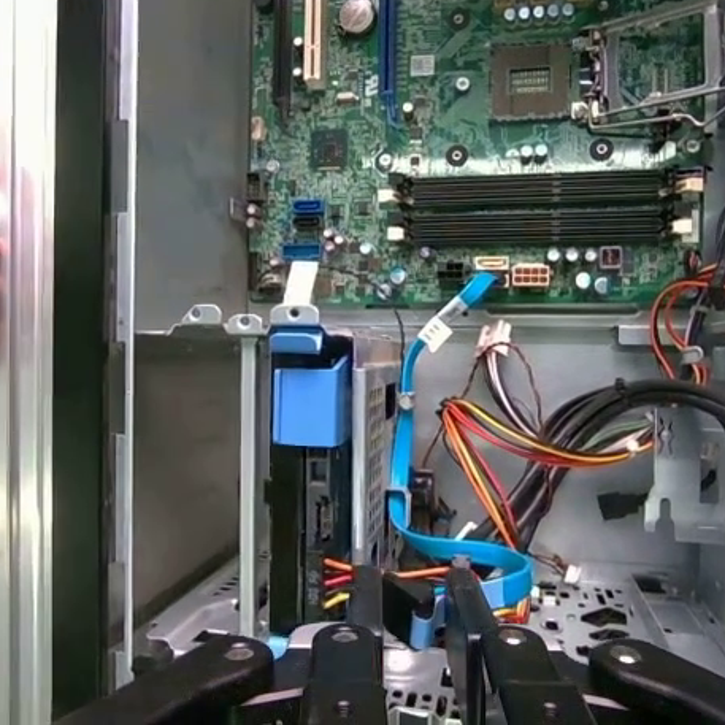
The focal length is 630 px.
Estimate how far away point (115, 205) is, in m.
0.213
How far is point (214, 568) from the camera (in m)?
0.320
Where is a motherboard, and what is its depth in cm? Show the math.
Position in the image: (460, 118)
Edges: (251, 135), (708, 135)
Span in pixels = 708 - 251 = 457 px
Physical span ≈ 24.1 cm
Depth = focal length * physical span / span in pixels = 630 * 24.1 / 457 = 33.2 cm
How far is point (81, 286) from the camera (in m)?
0.210
